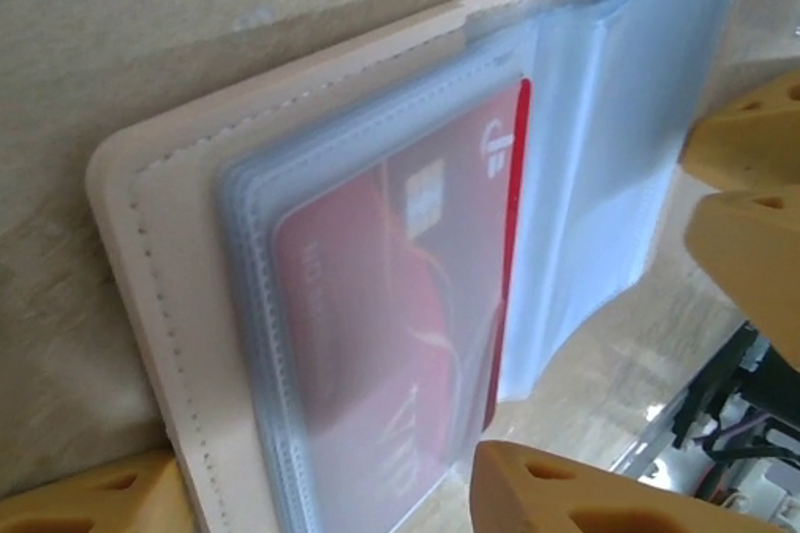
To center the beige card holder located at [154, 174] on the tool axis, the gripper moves 1.8 cm to the left and 5.0 cm up.
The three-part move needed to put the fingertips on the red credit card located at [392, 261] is 0.9 cm to the right, 3.1 cm up and 1.0 cm forward.
